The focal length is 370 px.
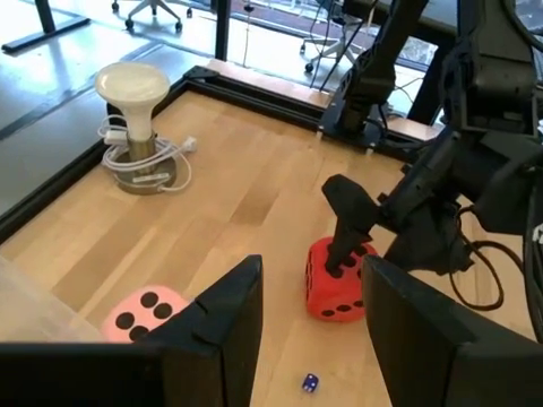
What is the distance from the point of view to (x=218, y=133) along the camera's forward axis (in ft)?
2.36

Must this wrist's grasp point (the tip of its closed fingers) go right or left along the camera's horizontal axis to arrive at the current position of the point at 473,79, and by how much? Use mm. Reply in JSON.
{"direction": "right", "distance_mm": 171}

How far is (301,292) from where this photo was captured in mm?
492

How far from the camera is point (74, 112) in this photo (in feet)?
7.70

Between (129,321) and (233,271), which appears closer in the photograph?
(233,271)

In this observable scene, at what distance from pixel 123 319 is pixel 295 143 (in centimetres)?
49.5

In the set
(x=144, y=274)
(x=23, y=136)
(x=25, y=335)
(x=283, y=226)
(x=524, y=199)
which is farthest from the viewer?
(x=23, y=136)

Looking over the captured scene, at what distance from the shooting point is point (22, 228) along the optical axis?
1.612ft

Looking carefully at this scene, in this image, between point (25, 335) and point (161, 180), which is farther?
point (161, 180)

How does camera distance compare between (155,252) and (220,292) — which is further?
(155,252)

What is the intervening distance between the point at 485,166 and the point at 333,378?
0.28 meters

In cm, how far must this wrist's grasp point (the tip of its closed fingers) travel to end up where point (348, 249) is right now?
30.9

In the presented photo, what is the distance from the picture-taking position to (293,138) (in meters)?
0.75

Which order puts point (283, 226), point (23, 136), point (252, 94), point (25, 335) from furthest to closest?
point (23, 136) → point (252, 94) → point (283, 226) → point (25, 335)

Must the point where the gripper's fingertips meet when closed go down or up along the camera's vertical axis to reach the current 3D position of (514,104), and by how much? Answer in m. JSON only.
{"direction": "up", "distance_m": 0.111}

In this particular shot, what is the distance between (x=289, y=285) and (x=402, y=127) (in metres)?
0.54

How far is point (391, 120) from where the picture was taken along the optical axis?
2.857 feet

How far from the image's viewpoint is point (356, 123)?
2.480ft

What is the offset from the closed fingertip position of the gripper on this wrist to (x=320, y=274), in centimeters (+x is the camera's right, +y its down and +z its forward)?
(4.7, 6.4, 32.5)

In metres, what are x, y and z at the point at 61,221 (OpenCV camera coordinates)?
(-0.293, 0.025, 0.511)

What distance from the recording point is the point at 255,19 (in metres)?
3.54

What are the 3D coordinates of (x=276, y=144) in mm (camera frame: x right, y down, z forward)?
(10, -117, 727)

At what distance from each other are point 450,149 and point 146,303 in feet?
1.08

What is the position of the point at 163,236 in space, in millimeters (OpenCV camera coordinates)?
(-153, 47, 521)

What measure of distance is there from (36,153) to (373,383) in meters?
2.19

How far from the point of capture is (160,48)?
3.18m

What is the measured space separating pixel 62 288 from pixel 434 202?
43.8cm
